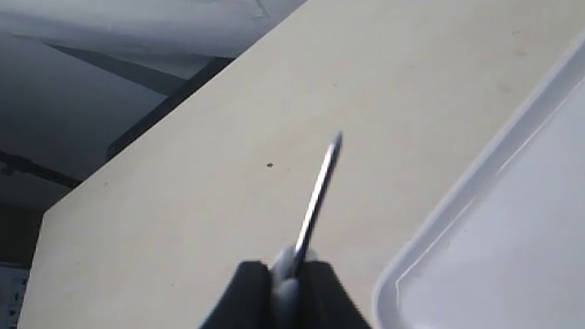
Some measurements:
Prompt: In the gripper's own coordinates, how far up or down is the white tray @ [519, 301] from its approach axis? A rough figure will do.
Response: Down by 13 centimetres.

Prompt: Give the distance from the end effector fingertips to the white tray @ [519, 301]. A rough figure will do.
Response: 26 centimetres.

